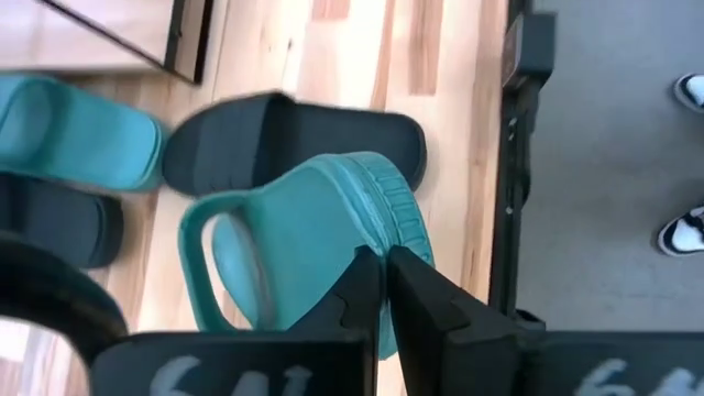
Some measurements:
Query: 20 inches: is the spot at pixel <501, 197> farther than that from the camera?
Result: no
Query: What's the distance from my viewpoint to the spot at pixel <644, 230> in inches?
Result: 38.0
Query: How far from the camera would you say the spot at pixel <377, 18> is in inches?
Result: 13.2
